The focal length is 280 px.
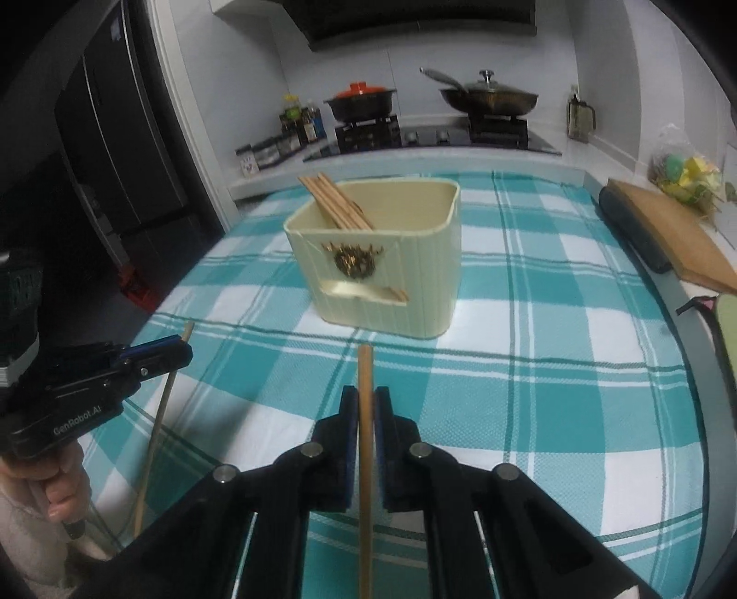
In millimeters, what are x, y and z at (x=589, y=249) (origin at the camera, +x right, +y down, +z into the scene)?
(351, -108, 326)

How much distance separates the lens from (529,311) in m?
0.28

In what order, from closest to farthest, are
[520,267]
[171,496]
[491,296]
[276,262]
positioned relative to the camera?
[171,496] → [491,296] → [520,267] → [276,262]

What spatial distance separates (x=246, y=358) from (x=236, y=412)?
0.07 metres

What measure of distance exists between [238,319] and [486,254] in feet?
1.18

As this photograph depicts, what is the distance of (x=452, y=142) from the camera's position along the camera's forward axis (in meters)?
0.63

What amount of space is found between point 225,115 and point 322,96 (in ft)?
1.60

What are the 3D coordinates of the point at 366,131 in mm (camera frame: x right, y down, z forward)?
(11, -603, 769)

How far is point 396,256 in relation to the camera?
22.2 centimetres

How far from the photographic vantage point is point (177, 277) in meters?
1.15

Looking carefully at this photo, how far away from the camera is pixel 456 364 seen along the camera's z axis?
0.843ft

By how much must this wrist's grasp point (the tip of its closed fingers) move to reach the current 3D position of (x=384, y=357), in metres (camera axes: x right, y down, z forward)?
(0.020, 0.002, 0.151)

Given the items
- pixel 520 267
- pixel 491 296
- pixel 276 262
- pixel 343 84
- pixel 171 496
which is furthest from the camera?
pixel 343 84

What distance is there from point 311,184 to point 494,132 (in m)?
0.69

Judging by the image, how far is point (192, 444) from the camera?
0.24 metres

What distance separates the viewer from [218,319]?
0.38m

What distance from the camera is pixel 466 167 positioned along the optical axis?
21.78 inches

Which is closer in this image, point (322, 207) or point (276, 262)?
point (322, 207)

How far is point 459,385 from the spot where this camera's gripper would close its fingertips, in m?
0.14

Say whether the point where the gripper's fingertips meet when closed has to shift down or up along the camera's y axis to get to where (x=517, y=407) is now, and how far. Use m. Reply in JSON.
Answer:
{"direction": "down", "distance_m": 0.041}

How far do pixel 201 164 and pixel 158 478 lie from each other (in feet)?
2.70

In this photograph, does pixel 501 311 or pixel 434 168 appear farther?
pixel 434 168

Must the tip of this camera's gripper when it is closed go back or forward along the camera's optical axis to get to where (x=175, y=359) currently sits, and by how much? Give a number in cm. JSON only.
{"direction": "forward", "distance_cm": 2.3}

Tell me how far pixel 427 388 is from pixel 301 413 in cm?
12.0

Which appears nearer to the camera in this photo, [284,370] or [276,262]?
[284,370]

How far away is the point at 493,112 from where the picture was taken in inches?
22.68

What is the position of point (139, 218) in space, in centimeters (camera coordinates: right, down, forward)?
(-101.5, -45.4, 92.4)
